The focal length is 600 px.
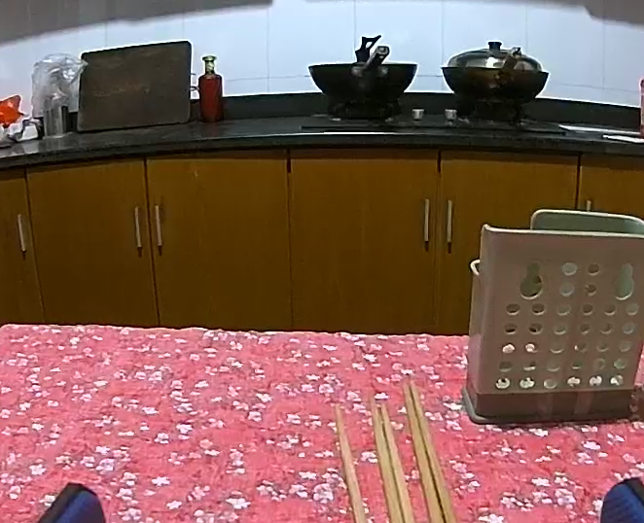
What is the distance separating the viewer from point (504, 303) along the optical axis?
0.385 metres

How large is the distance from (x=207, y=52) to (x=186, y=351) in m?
1.704

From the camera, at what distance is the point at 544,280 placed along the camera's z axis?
37.6 centimetres

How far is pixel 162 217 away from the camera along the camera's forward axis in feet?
5.160

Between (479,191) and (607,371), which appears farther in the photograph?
(479,191)

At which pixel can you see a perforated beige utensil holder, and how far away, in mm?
(564, 322), 386 mm

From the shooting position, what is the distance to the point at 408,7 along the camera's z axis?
1929 millimetres

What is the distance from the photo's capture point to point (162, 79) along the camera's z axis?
1.982m

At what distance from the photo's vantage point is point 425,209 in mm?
1533

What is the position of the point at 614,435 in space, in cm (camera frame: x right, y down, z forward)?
(21.2, 12.3, 38.3)

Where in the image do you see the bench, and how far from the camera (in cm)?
(165, 468), 36.1 cm

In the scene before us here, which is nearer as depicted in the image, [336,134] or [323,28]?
[336,134]

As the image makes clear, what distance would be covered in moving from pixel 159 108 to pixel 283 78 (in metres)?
0.444

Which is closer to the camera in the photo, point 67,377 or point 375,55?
point 67,377

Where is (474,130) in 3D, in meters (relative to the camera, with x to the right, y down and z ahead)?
(0.399, -0.353, 1.532)

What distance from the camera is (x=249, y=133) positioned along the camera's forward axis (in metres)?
1.582

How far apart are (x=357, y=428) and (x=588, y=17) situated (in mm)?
2020

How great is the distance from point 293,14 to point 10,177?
1.075m

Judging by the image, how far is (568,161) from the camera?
1475mm
